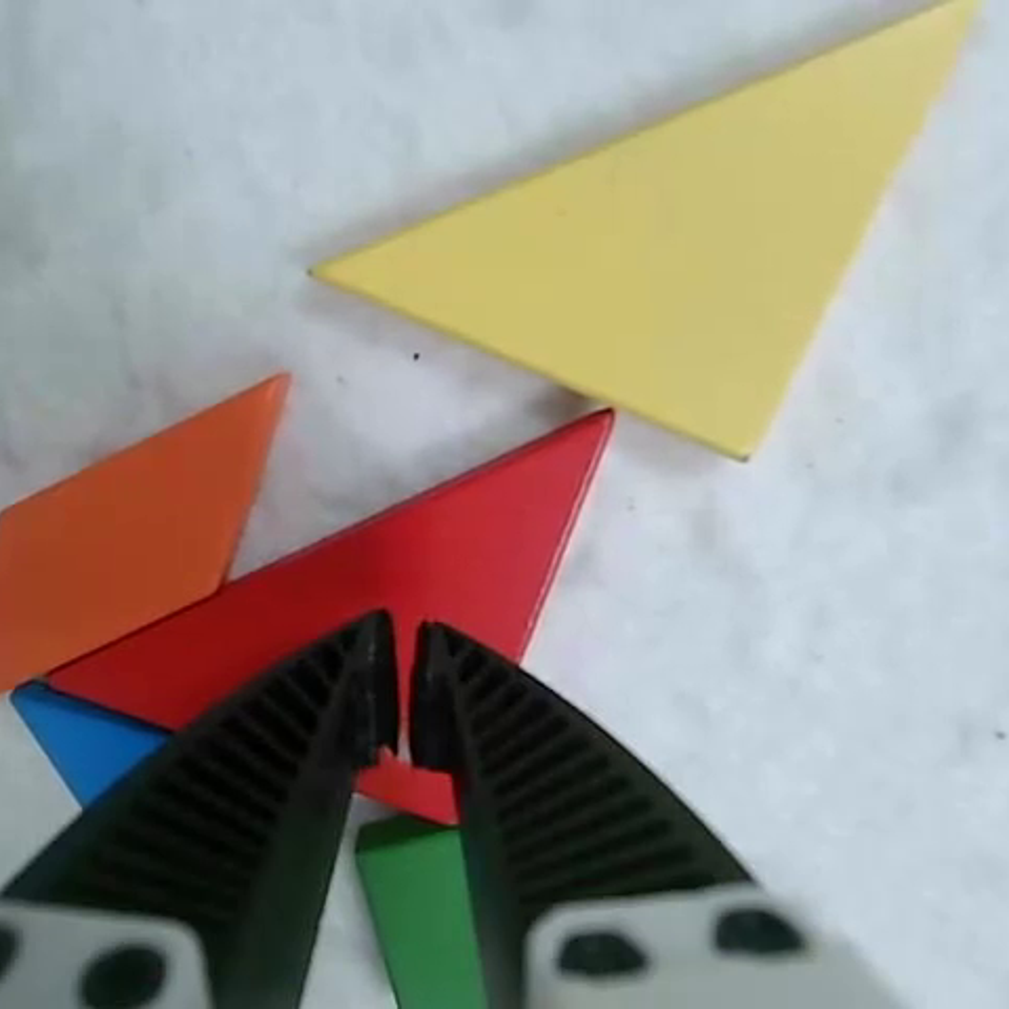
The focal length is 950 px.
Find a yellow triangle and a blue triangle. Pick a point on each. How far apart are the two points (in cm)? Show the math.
Yellow triangle: pixel (659, 272), depth: about 13.6 cm
Blue triangle: pixel (93, 745), depth: about 15.1 cm
Difference across the image: about 11.2 cm
Depth difference = 15.1 - 13.6 = 1.5 cm
Straight-line distance = sqrt(difference across the image^2 + depth difference^2) = sqrt(11.2^2 + 1.5^2) = 11.3 cm
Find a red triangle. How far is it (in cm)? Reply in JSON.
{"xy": [463, 556], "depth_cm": 14.3}
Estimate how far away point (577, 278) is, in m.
0.137
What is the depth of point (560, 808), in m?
0.094
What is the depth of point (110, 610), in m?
0.149
